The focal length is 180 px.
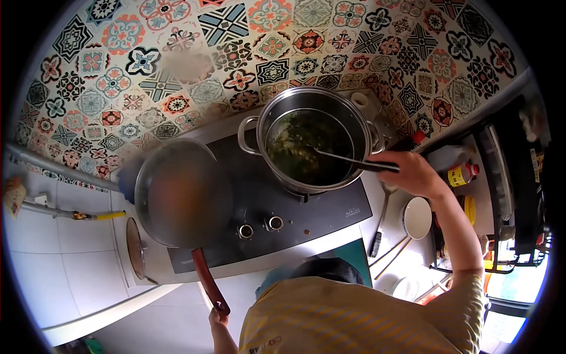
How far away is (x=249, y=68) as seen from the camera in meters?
0.42

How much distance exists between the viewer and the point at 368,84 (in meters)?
0.60

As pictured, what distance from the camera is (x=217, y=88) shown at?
0.46 meters

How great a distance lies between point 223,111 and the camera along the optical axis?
0.57 meters

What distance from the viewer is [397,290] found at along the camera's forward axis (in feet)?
1.70

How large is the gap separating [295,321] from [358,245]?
0.41m

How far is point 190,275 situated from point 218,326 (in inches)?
8.24

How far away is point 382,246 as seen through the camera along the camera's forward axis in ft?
1.79

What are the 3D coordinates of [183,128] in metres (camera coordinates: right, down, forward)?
(-0.345, -0.212, 0.566)

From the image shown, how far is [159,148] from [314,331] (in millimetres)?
627

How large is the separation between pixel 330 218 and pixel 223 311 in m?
0.43

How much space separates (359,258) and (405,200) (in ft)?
0.94

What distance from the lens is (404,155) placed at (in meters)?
0.23

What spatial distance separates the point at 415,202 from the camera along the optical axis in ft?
1.70

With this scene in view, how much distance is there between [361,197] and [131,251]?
915mm

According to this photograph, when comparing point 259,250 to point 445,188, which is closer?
point 445,188

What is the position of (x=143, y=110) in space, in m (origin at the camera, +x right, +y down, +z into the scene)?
(-0.402, -0.228, 0.394)

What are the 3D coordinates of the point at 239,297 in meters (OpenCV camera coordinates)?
(-0.314, 0.884, 1.242)

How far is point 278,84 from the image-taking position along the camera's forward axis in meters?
0.52
